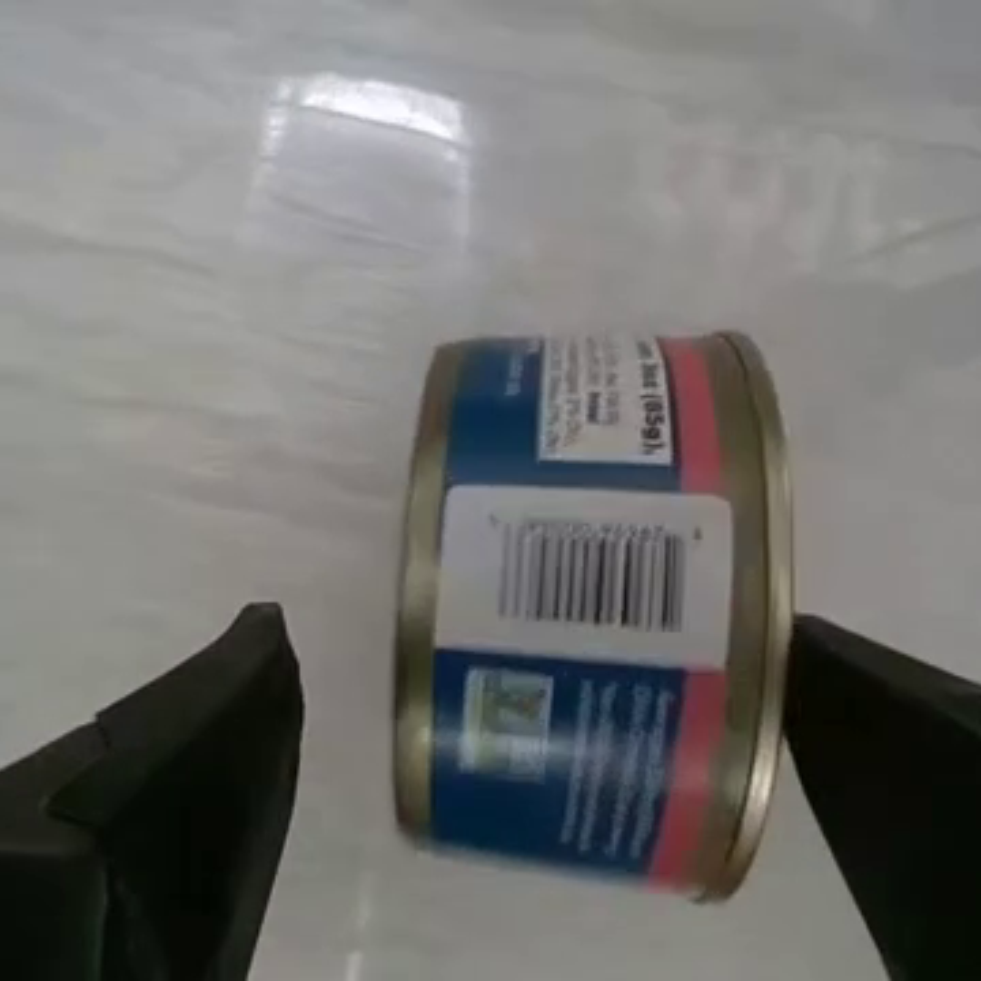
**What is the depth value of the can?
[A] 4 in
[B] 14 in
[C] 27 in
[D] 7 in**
[A] 4 in

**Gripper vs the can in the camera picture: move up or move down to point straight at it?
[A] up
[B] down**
[A] up

